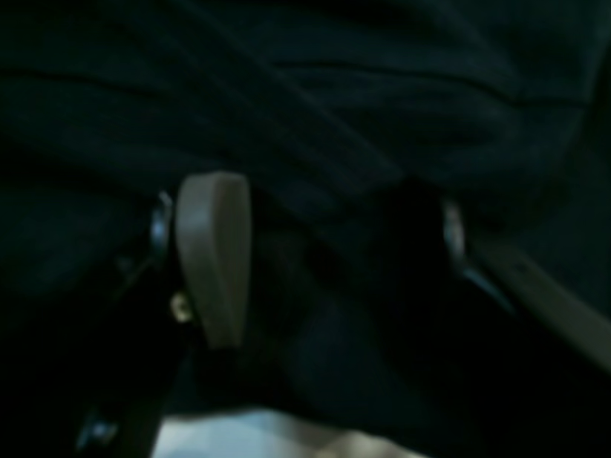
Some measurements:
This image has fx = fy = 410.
At what distance from the camera does pixel (208, 32) appear? A rough figure will do. Write numbers in words.
Four inches
Pixel (238, 118) is how far from the camera? A rough figure will do. Write numbers in words.
Four inches
From the camera, how far is pixel (82, 171)? A rough figure will do. Write numbers in words.
Four inches
Checking: how far is pixel (322, 348) from my camera right now? A rough figure will do. Write numbers in words.
Four inches
What's the depth of pixel (108, 98) in this frame? A rough figure will do. Write numbers in words.
Four inches
Calculate the distance from pixel (80, 39) to pixel (295, 20). A rough figure will do. Write numbers in words.
Two inches
